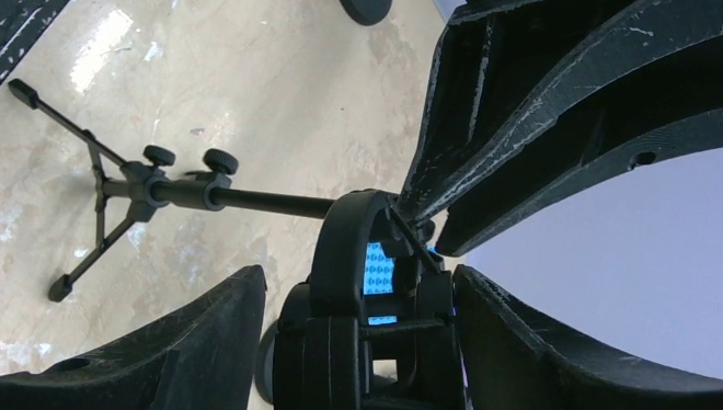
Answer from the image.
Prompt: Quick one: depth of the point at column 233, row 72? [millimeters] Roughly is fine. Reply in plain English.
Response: 488 mm or so.

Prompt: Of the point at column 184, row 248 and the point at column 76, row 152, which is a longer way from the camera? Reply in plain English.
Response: Farther: the point at column 184, row 248

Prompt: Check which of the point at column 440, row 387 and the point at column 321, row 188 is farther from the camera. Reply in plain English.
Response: the point at column 321, row 188

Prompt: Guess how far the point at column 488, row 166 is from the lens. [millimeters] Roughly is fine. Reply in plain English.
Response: It's roughly 163 mm from the lens.

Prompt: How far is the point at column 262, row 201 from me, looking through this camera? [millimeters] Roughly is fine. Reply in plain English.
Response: Approximately 264 mm.

